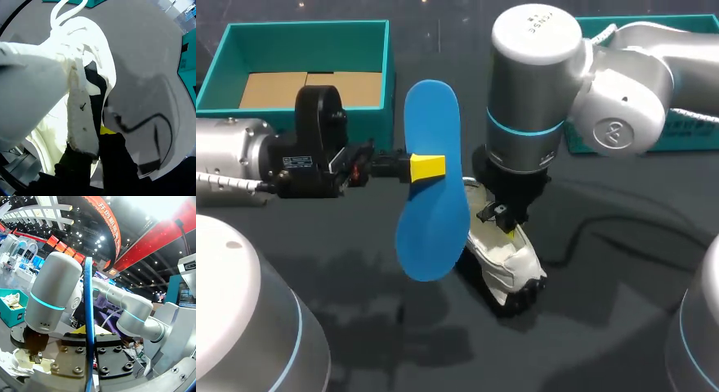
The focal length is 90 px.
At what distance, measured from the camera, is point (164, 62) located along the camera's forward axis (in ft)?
0.674

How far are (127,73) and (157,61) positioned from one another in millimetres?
121

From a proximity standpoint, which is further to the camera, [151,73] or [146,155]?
[146,155]

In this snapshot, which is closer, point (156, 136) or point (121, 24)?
point (121, 24)

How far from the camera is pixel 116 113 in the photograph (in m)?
0.218

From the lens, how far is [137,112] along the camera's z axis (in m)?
0.219

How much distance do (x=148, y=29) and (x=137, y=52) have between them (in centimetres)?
12.9

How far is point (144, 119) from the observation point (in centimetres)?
22.1

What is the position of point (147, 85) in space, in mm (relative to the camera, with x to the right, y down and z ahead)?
(139, -34, 212)

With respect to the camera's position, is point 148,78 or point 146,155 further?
point 146,155

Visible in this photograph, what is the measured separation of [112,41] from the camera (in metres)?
0.201

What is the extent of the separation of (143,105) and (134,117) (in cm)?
4.0

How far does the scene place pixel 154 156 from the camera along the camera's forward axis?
0.236m

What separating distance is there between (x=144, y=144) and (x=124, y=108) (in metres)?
0.154

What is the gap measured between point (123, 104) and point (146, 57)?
154 mm

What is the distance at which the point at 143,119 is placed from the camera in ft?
0.723

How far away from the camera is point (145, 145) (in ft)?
0.752

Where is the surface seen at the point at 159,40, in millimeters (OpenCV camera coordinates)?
(221, -201, 198)

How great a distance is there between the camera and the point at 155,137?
22.7 centimetres

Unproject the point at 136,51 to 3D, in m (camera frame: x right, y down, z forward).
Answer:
(0.110, -0.131, 0.204)

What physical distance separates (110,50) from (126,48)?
4.8 centimetres
